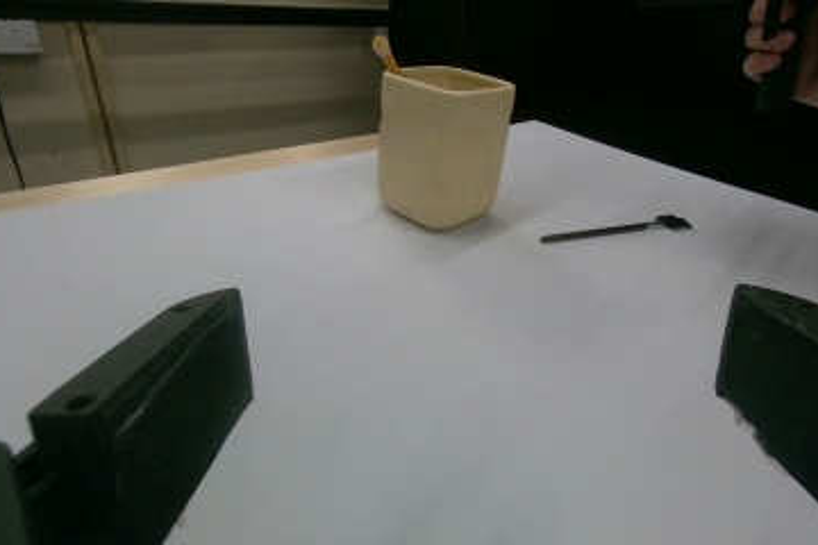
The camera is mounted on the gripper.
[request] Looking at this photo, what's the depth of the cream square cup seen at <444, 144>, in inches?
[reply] 13.8 inches
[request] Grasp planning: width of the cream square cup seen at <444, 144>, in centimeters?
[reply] 9.8 centimeters
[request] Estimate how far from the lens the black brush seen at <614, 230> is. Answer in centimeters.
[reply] 42.7 centimeters
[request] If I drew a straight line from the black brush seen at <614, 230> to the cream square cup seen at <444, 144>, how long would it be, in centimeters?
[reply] 17.7 centimeters
